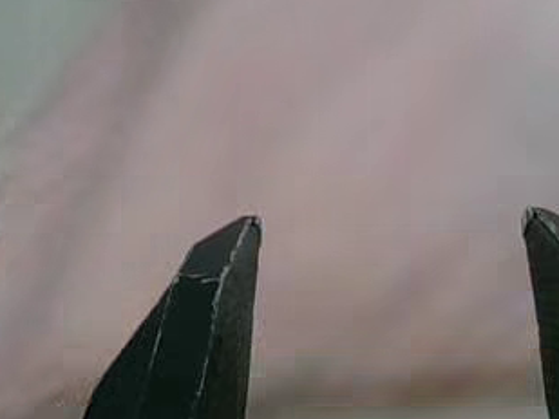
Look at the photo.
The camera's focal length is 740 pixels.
From the viewpoint of this photo, the spot at pixel (388, 197) is ten inches away.
Of the spot at pixel (125, 161) and the spot at pixel (547, 307), the shallower in depth is the spot at pixel (547, 307).
The spot at pixel (44, 264) has a depth from the camera of eleven inches.
Looking through the camera, the spot at pixel (380, 335) is about eleven inches away.
The spot at pixel (465, 167) is at a depth of ten inches.
The picture puts the spot at pixel (353, 188) at a depth of ten inches.
